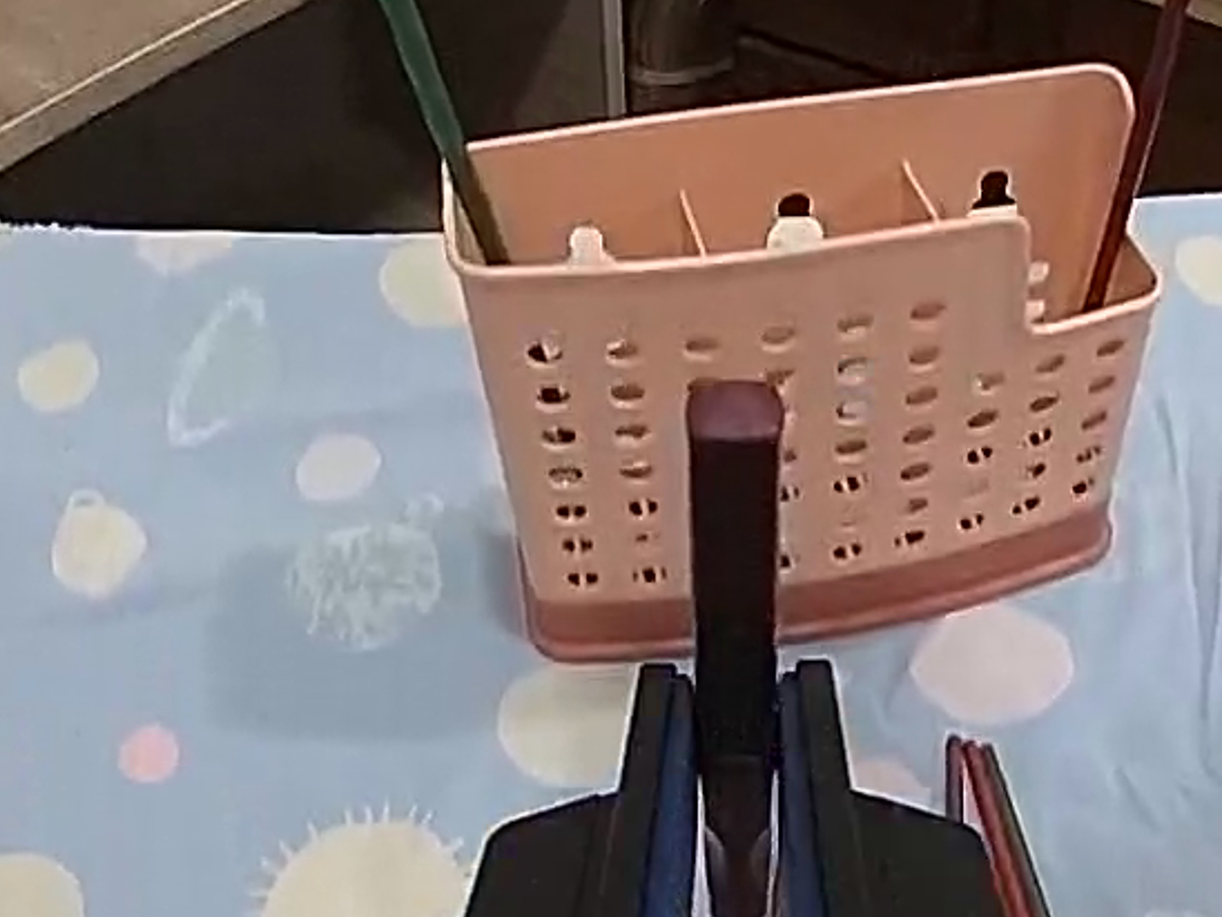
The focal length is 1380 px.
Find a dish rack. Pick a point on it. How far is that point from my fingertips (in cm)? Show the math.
Where the fingertips would meet: pixel (730, 701), depth ≈ 13.1 cm
Dish rack: pixel (924, 340), depth ≈ 34.4 cm
Ahead = object depth - fingertip depth = 34.4 - 13.1 = 21.3 cm
Right of the fingertips ≈ 4.8 cm
Down from the fingertips ≈ -3.6 cm
Total distance = √(ahead² + right² + down²) = √(21.3² + 4.8² + (-3.6)²) = 22.1 cm
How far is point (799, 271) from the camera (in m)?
0.321
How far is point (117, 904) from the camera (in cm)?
33.1
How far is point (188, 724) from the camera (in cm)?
38.0
